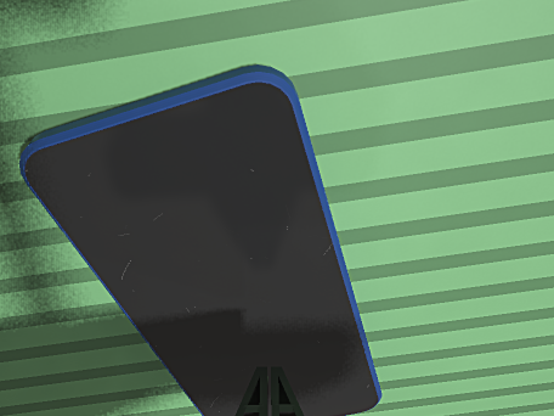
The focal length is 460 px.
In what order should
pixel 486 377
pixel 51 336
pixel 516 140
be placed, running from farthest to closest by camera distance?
pixel 486 377
pixel 51 336
pixel 516 140

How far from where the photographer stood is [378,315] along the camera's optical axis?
17.6 cm

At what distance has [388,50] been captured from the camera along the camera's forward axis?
0.116 metres

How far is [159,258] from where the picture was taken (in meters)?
0.141

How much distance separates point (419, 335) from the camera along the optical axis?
18.5cm

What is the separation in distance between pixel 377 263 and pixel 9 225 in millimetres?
121

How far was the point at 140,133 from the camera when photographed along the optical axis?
116mm

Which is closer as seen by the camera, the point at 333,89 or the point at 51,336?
the point at 333,89

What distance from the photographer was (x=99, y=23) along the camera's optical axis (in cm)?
10.8

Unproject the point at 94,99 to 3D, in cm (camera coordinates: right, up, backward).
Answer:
(-4.8, 2.8, -11.8)

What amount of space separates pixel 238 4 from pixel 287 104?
26 mm

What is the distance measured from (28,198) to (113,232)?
2.8 cm

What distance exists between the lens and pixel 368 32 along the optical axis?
0.370 feet

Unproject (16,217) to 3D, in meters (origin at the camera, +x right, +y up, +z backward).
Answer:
(-0.080, -0.003, -0.139)

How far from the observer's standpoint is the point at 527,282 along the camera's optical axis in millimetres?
170

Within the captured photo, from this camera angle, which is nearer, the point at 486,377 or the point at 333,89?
the point at 333,89

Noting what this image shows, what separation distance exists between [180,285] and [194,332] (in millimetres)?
24
